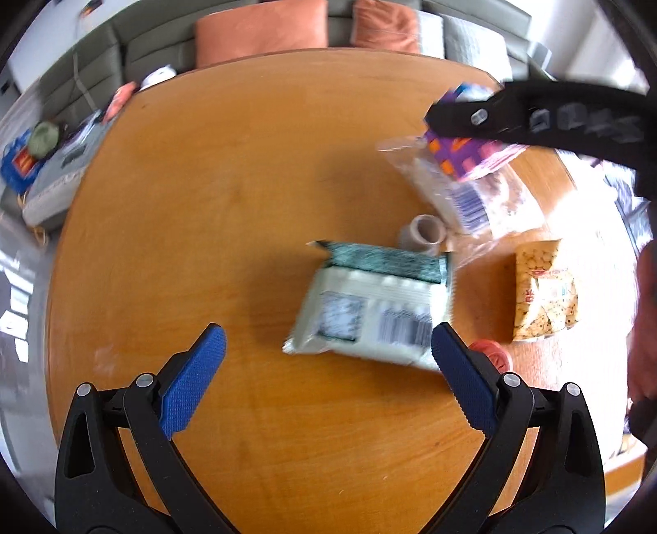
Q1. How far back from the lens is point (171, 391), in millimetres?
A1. 61 millimetres

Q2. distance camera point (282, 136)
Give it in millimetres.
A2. 250 millimetres

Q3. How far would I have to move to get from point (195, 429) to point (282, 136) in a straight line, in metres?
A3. 0.290 metres

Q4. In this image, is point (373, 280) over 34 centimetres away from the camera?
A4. nope

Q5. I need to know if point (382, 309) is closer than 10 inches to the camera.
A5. yep

